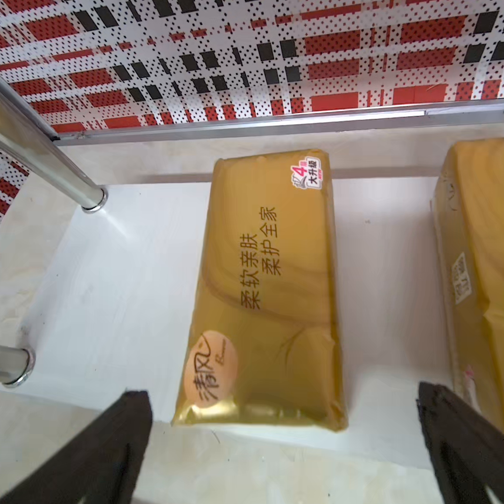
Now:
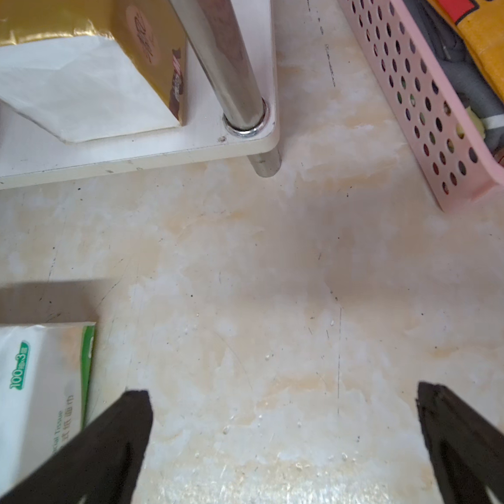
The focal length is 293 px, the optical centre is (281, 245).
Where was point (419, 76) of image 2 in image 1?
out of view
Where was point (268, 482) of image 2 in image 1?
out of view
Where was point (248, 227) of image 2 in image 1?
out of view
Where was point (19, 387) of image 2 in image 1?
out of view
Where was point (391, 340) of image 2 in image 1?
out of view
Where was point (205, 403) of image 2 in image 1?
out of view
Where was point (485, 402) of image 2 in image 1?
out of view
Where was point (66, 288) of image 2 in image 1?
out of view
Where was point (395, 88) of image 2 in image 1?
out of view
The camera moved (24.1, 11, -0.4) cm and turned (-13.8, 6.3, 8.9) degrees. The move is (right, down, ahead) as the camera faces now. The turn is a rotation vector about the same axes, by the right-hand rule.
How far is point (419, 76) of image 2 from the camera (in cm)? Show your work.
Same point in image 1: out of view, so can't triangulate
Estimated depth ≈ 18.4 cm
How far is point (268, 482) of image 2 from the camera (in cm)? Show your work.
Same point in image 1: out of view, so can't triangulate
Estimated depth ≈ 20.4 cm
